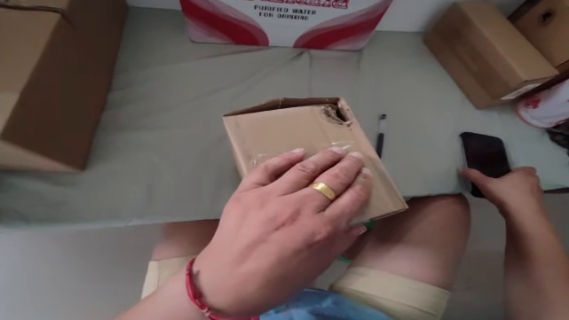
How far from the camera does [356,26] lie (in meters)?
0.495

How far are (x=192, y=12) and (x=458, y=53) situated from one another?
0.515 m

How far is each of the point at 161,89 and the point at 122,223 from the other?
0.907ft

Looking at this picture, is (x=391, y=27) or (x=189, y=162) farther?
(x=391, y=27)

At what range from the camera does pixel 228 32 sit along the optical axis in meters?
0.495

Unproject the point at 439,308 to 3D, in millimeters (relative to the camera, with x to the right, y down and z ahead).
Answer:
(245, 310, 440)

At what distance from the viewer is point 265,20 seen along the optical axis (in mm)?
467

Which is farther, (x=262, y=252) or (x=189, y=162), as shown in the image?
(x=189, y=162)

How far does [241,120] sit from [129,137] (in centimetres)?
27.1

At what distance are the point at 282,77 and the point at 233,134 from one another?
0.333 m

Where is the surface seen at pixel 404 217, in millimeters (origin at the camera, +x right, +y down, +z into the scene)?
(212, 133, 488)

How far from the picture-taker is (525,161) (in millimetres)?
506

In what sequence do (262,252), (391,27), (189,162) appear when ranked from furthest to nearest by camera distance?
(391,27) > (189,162) > (262,252)

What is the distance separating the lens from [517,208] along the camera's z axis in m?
0.359

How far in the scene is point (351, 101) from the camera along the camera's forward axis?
510 millimetres

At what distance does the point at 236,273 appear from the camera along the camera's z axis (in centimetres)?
17.0

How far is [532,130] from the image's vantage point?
0.539 metres

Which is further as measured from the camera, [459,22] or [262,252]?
[459,22]

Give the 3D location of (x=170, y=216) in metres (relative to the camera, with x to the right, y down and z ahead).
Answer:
(-0.155, 0.102, 0.393)

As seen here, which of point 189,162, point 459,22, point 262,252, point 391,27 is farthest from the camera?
point 391,27

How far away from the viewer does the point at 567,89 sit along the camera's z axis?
1.551 ft

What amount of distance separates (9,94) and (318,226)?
32.5cm

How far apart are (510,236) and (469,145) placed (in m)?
0.223
